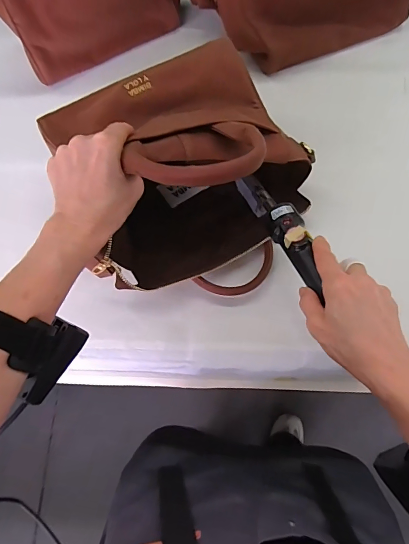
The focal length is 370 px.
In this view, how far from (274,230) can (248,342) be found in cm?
13.4

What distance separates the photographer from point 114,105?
1.361ft

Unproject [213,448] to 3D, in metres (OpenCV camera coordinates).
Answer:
(0.018, 0.369, 0.773)

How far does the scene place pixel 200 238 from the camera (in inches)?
18.26

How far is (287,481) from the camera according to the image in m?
0.51

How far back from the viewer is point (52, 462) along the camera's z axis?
3.889 ft

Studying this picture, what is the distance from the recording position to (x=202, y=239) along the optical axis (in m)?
0.46

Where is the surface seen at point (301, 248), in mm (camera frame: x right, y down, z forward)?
(97, -24, 369)

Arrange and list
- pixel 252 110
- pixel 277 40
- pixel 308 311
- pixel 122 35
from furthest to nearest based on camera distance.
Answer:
1. pixel 122 35
2. pixel 277 40
3. pixel 252 110
4. pixel 308 311

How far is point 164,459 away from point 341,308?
1.368ft

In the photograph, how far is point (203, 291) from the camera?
43.6 cm

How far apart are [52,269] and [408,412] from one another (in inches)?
10.66

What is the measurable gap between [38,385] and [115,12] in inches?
21.51

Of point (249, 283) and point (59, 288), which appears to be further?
point (249, 283)

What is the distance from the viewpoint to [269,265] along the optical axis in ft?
1.45

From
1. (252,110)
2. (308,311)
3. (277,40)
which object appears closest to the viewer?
(308,311)

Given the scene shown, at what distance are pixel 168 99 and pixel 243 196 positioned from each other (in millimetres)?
144

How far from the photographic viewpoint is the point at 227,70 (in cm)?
41.3

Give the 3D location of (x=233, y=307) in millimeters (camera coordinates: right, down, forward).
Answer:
(33, 41, 434)

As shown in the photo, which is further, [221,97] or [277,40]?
[277,40]

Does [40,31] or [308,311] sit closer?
[308,311]

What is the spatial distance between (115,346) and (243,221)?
219 millimetres

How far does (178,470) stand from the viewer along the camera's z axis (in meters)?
0.54
